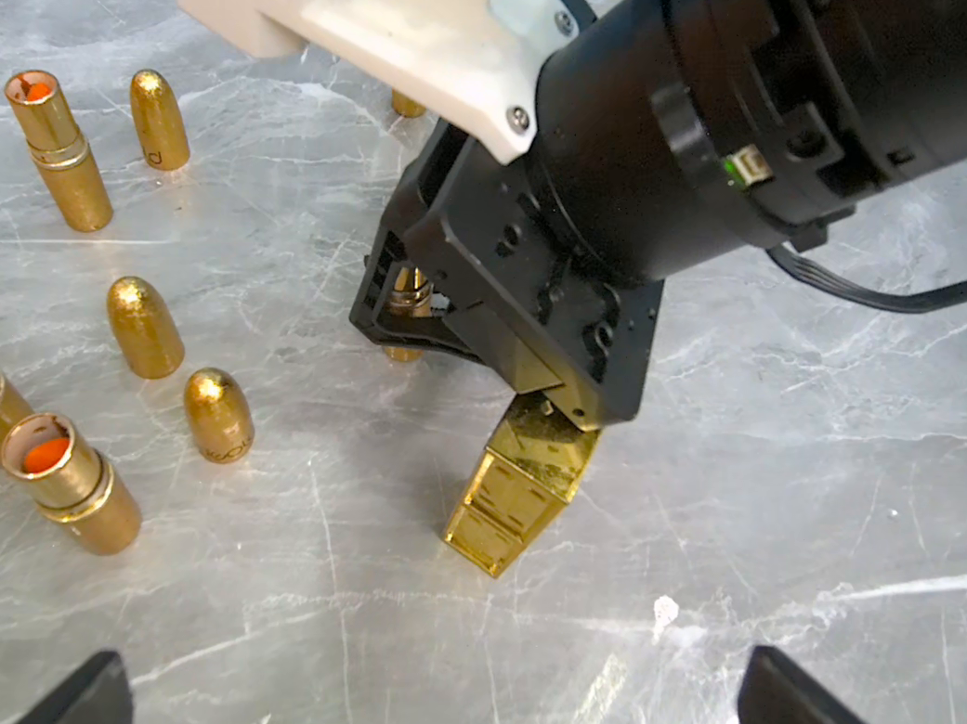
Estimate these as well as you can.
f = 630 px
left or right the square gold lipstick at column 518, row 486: Right.
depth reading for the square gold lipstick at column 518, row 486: 6.1 inches.
